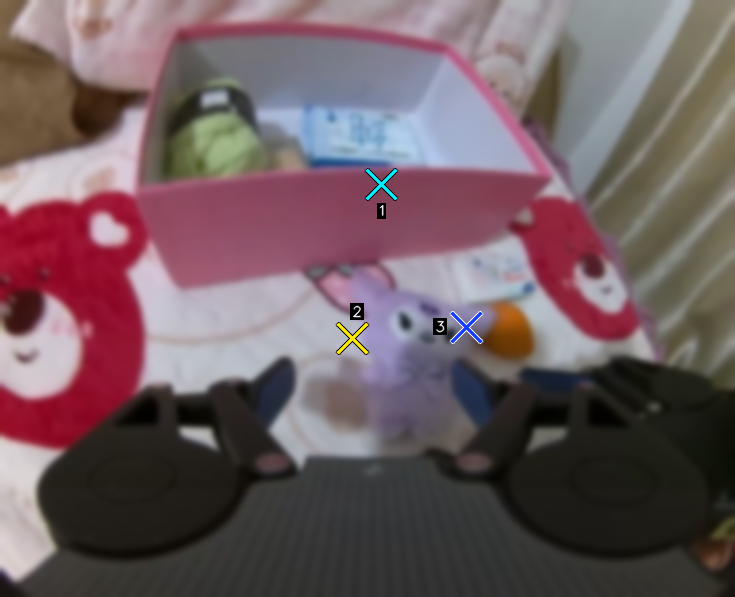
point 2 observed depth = 24.0 cm.
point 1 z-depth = 18.9 cm.
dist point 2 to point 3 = 8.1 cm.
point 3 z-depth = 23.6 cm.
